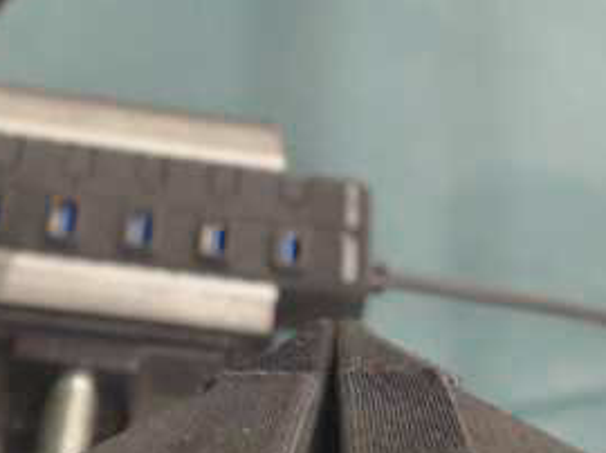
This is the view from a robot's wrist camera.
Estimate how far from the lens the spot at pixel [176, 52] is. I need it in centimetres.
Approximately 53.7 centimetres.
Find the depth of the spot at pixel [378, 135]. I need it in centimetres.
Approximately 52.3 centimetres.
Report the point-to-point distance between the spot at pixel [259, 39] and the spot at pixel [378, 135]. I need it in centimetres.
Approximately 6.4 centimetres.
Range to the spot at pixel [458, 167]? I need it in centimetres.
Approximately 51.8 centimetres.
how much deeper in the frame is the spot at pixel [259, 39] than the spot at pixel [265, 133]
I need it in centimetres.
Approximately 10.9 centimetres.
